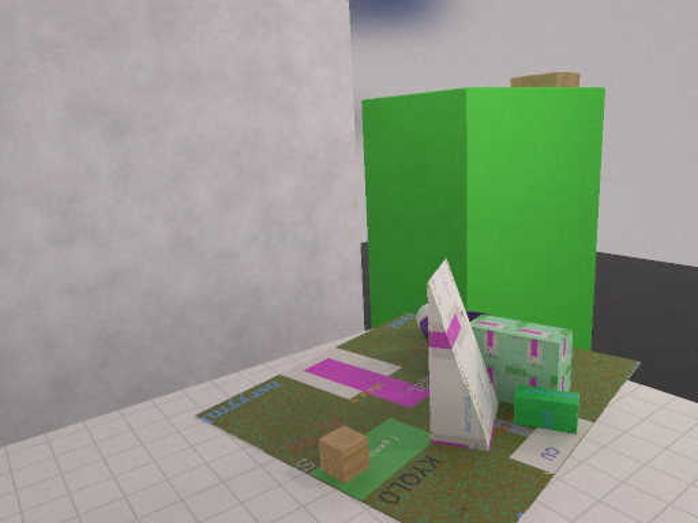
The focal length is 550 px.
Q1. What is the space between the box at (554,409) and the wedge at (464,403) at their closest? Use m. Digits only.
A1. 0.020

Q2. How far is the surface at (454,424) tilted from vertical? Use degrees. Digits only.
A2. 0

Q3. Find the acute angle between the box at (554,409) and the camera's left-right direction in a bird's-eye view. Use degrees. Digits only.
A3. 25

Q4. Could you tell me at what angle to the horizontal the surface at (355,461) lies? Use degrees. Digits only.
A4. 90

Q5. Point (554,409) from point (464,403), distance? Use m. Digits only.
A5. 0.108

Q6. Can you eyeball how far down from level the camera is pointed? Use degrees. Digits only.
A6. 14

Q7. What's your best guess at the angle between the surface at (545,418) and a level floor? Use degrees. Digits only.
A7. 90

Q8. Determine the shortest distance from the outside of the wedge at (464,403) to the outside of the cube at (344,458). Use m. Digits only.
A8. 0.079

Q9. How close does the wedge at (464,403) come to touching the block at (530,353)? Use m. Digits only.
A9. 0.006

